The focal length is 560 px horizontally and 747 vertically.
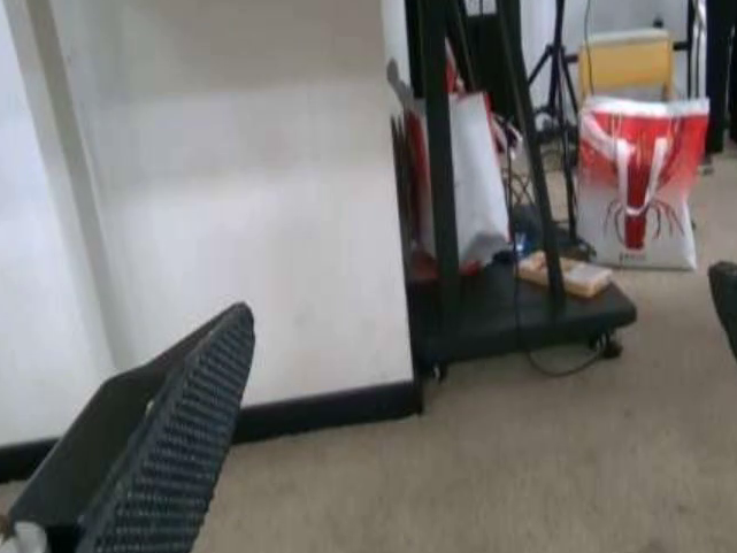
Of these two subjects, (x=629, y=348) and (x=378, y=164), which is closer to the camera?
(x=378, y=164)

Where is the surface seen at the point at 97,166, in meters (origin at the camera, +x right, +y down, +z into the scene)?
(-0.396, -0.123, 0.871)

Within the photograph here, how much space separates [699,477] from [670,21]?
8.577 ft

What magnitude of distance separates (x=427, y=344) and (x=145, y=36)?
0.58 m

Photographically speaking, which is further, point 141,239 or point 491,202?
point 491,202

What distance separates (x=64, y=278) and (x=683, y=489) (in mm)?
938

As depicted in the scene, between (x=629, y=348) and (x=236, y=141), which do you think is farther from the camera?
(x=629, y=348)

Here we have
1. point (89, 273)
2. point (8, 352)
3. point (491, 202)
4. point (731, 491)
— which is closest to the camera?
point (731, 491)

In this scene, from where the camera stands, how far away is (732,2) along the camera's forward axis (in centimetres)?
187.1

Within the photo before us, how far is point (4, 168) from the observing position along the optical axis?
87.8 centimetres

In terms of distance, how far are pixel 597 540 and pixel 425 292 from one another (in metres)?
0.57

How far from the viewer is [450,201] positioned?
3.338 ft

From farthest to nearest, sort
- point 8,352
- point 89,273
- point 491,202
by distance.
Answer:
point 491,202, point 8,352, point 89,273

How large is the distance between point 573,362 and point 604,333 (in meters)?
0.07

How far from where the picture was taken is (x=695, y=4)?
6.261ft

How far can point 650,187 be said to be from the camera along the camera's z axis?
1255 millimetres

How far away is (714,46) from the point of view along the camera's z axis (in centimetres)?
189.5

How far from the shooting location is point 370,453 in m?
0.91

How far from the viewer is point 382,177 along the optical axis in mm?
875

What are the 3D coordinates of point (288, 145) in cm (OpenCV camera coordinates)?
(-11.7, -14.8, 86.3)

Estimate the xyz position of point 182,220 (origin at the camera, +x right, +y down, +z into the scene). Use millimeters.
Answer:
(-279, -65, 890)

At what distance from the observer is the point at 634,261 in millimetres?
1329

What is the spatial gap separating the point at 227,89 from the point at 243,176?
0.10 metres
